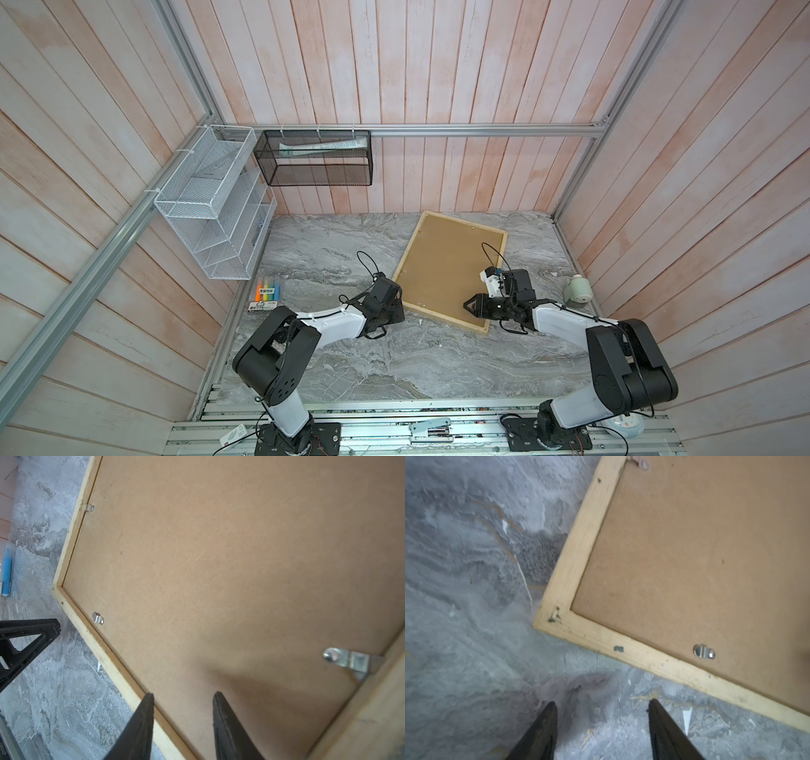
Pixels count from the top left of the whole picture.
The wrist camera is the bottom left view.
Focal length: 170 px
Query: Looking at the image, is the small metal clips @ [351, 661] situated on the gripper's left or right?
Result: right
Query: how far away is the small metal clips @ [351, 661] from the camera in this shot
Result: 3.1 inches
